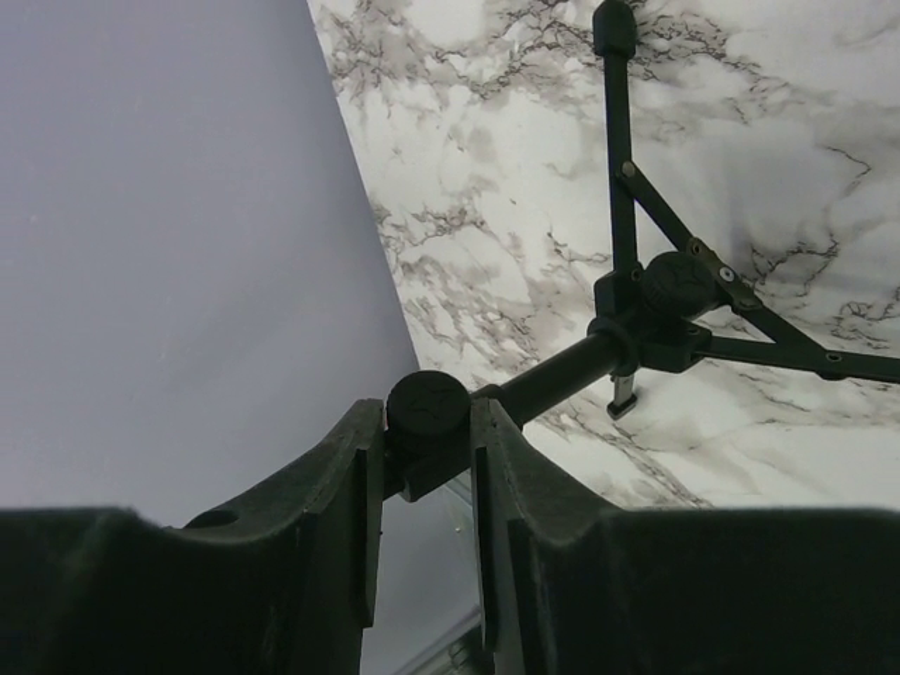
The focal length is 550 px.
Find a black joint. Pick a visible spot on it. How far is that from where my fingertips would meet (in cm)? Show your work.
Where the fingertips would meet: at (431, 413), depth ~ 14.9 cm
Black joint: at (616, 27), depth ~ 20.3 cm
Forward = object depth - fingertip depth = 20.3 - 14.9 = 5.4 cm
Right of the fingertips ~ 6.7 cm
Down from the fingertips ~ -13.6 cm
Distance = sqrt(forward**2 + right**2 + down**2) = sqrt(5.4**2 + 6.7**2 + (-13.6)**2) = 16.1 cm
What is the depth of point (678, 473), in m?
0.30
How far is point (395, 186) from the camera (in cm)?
44.5
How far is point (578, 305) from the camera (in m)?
0.31
